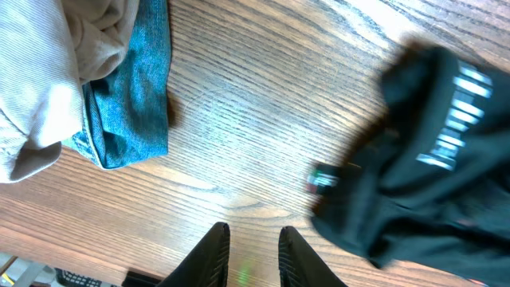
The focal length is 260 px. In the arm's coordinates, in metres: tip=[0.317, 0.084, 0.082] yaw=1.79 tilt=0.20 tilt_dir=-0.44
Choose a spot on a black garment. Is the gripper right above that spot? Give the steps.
Black garment: at (415, 207)
Where the gripper would land: (272, 116)
Gap right in the image ≈ 0.110 m
Gap up in the image ≈ -0.066 m
Image right, in the arm's axes = (cos(yaw), sin(yaw)) = (cos(1.79), sin(1.79)) = (-0.217, 0.976)
Image up, in the arm's axes = (-sin(yaw), cos(yaw)) = (-0.976, -0.217)
Move = gap right × image right + gap up × image up = 0.110 × (-0.217, 0.976) + (-0.066) × (-0.976, -0.217) = (0.041, 0.122) m
New position = tip + move = (0.317, 0.084) + (0.041, 0.122) = (0.358, 0.206) m
Distance to move = √(0.041² + 0.122²) = 0.129 m
Lined up (within 0.02 m)? 0.129 ≥ 0.02, so no
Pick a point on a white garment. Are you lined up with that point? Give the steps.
White garment: at (60, 52)
Where the gripper would land: (272, 116)
Gap right in the image ≈ -0.058 m
Gap up in the image ≈ 0.061 m
Image right, in the arm's axes = (cos(yaw), sin(yaw)) = (cos(1.79), sin(1.79)) = (-0.217, 0.976)
Image up, in the arm's axes = (-sin(yaw), cos(yaw)) = (-0.976, -0.217)
Move = gap right × image right + gap up × image up = -0.058 × (-0.217, 0.976) + 0.061 × (-0.976, -0.217) = (-0.047, -0.070) m
New position = tip + move = (0.317, 0.084) + (-0.047, -0.070) = (0.270, 0.014) m
Distance to move = √((-0.047)² + (-0.070)²) = 0.084 m
Lined up (within 0.02 m)? 0.084 ≥ 0.02, so no
